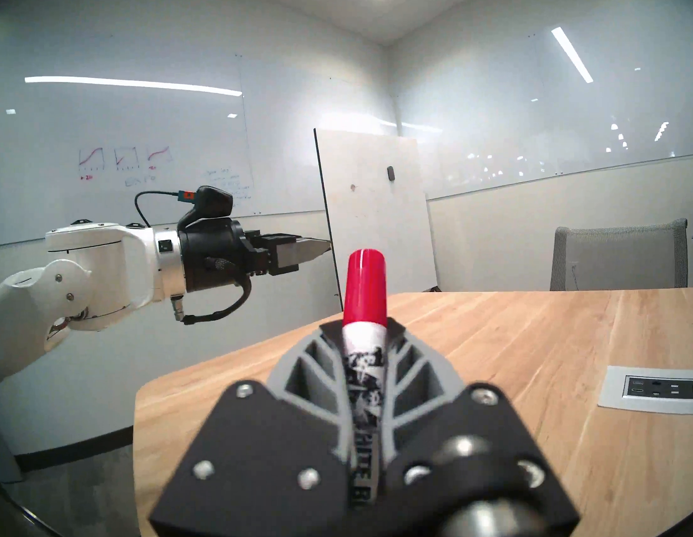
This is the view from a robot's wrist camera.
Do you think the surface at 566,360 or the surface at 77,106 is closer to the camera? the surface at 566,360
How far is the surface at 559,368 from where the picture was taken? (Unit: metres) about 0.45m
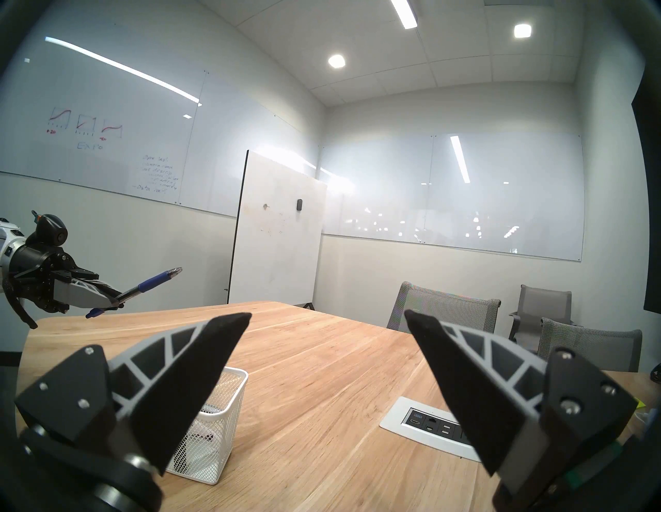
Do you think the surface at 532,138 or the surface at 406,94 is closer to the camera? the surface at 532,138
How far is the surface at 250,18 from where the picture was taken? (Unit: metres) about 1.96m
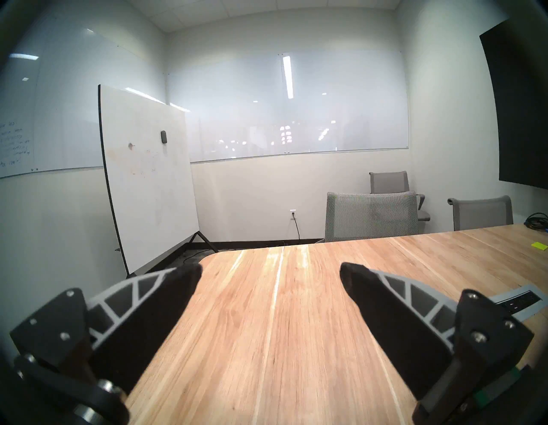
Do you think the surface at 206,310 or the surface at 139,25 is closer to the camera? the surface at 206,310
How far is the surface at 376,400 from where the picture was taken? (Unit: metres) about 0.24m
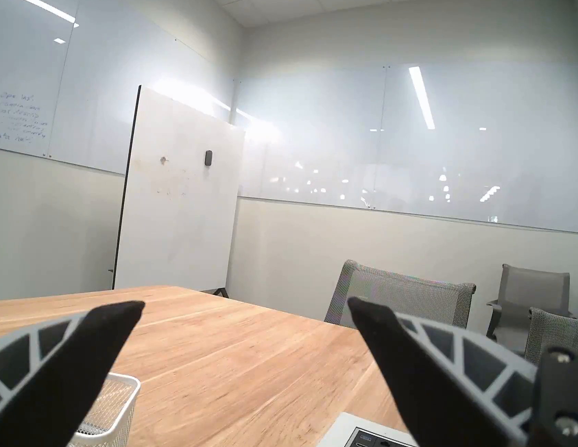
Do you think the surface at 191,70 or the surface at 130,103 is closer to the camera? the surface at 130,103
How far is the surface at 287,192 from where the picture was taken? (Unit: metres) about 3.04m
